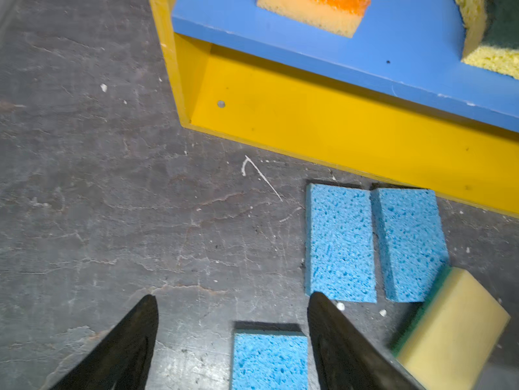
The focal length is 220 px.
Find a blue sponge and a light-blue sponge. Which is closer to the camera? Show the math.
Blue sponge: at (339, 248), depth ≈ 24.8 cm
Light-blue sponge: at (270, 360), depth ≈ 21.5 cm
Comparison: 21.5 < 24.8
Answer: light-blue sponge
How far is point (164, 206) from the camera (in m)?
0.254
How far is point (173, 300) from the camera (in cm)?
23.2
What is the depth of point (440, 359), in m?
0.224
